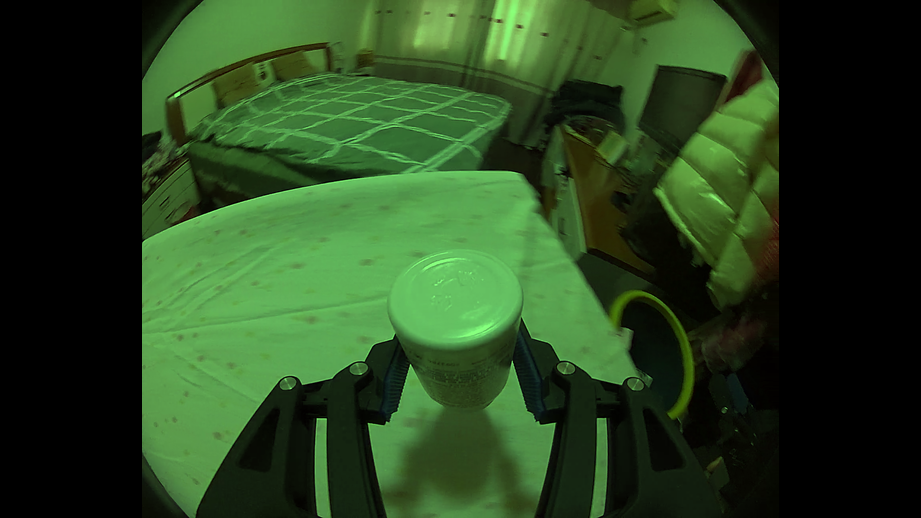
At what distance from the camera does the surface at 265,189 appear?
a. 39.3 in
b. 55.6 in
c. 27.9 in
c.
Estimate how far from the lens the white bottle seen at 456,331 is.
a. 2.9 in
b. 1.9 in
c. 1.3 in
a.
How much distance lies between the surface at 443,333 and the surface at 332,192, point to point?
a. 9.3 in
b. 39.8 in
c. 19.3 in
a.
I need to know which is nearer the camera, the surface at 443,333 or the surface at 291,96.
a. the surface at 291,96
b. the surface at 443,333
b.
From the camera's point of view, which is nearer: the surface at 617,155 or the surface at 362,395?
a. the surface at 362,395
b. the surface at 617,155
a.
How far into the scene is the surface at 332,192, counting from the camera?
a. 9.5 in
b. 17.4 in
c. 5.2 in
a.
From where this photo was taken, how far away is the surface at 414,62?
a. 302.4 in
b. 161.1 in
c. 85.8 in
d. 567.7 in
c.
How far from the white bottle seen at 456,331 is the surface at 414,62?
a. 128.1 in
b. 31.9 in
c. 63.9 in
a.
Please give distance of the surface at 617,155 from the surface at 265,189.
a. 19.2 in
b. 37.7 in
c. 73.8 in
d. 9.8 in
c.
